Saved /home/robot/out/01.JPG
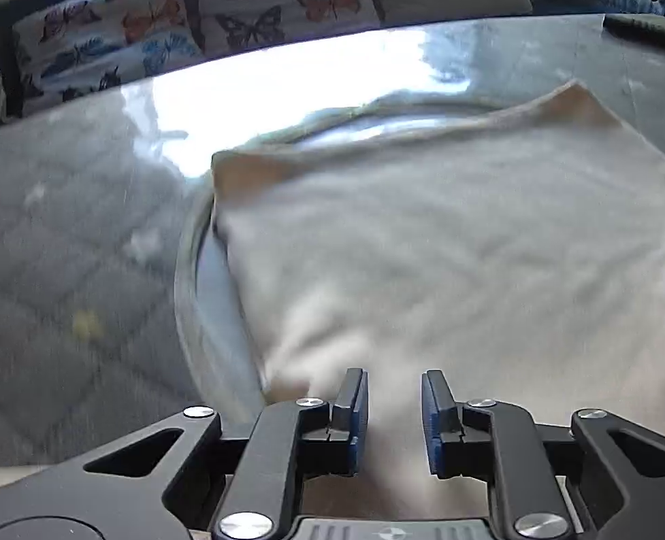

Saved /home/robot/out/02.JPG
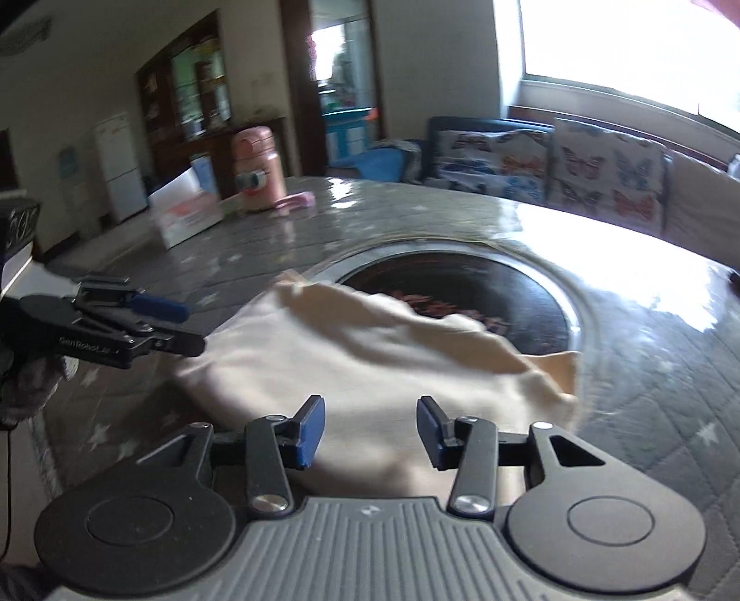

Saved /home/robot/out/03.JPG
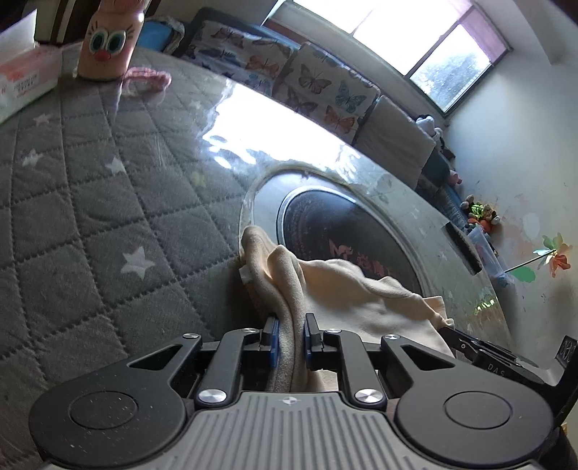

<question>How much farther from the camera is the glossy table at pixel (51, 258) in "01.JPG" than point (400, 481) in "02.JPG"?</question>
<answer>140 mm</answer>
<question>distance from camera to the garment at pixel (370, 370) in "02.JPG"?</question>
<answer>227 mm</answer>
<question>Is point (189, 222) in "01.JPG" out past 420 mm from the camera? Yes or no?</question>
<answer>no</answer>
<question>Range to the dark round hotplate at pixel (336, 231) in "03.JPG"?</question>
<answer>321 mm</answer>
